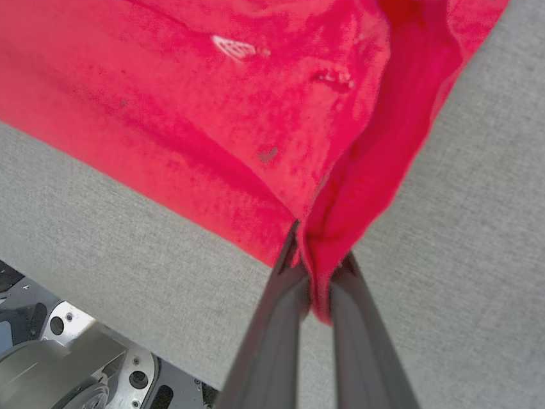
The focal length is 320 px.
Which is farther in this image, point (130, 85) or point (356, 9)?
point (130, 85)

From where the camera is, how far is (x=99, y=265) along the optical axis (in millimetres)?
198

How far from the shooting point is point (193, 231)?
174 mm

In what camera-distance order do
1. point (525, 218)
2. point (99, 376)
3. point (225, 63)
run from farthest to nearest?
point (99, 376), point (225, 63), point (525, 218)

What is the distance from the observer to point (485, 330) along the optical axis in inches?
5.47

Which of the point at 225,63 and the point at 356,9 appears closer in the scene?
the point at 356,9

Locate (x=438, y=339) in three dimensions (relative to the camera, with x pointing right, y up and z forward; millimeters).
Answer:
(83, -68, 146)

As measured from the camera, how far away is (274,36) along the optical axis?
0.15 meters

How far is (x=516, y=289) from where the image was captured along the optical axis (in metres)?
0.13

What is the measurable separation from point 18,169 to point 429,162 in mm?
236

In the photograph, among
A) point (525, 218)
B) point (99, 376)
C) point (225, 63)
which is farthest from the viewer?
point (99, 376)

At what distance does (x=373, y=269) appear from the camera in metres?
0.15

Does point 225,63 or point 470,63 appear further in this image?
point 225,63

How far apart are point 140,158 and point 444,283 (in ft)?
0.56

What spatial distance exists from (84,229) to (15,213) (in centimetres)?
5.5

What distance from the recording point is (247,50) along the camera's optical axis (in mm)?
155

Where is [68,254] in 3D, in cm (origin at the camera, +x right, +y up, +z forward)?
(-12.4, -3.0, 20.5)

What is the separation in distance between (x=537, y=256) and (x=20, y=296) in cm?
64.3

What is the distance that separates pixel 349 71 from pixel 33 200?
20.0 centimetres

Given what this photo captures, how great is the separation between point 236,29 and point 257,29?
11 mm

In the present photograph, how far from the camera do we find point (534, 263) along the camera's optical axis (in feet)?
0.43

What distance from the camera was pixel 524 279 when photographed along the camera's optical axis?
0.13 meters

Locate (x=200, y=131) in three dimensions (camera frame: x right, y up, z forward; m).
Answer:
(-0.036, 0.038, 0.165)
